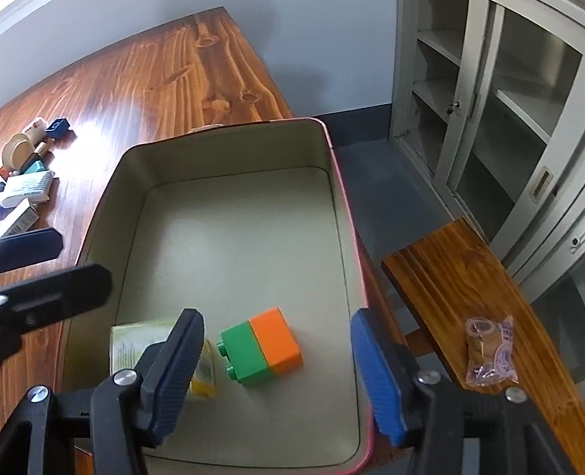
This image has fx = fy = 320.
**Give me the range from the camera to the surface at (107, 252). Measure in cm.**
Estimated at 21.8 centimetres.

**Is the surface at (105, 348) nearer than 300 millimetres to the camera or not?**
Yep.

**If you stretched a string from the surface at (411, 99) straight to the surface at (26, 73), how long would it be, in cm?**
roughly 148.0 centimetres

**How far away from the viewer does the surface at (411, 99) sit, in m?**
That's 1.212 metres.

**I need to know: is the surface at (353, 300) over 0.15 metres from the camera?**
Yep.

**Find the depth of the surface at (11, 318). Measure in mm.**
It's 70 millimetres away.

